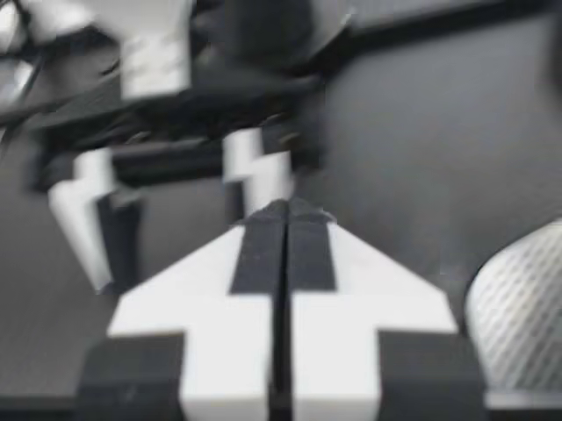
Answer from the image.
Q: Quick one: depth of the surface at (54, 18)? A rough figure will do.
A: approximately 816 millimetres
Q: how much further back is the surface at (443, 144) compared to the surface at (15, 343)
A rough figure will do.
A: approximately 67 millimetres
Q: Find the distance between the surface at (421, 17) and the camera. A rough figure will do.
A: approximately 612 millimetres
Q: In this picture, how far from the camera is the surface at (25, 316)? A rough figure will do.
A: approximately 432 millimetres
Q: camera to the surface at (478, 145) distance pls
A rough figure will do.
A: approximately 474 millimetres
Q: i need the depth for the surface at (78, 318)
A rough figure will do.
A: approximately 417 millimetres
